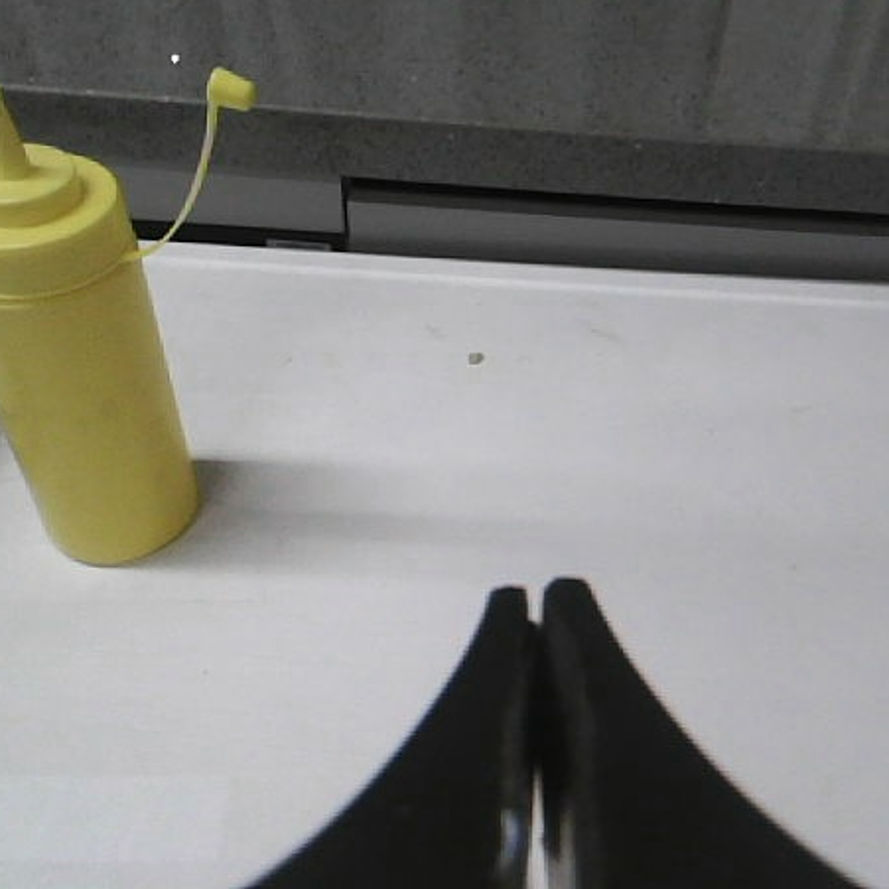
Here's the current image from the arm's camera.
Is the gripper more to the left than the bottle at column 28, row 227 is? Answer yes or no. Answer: No.
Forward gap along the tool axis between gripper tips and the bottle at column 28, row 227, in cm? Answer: ~20.7 centimetres.
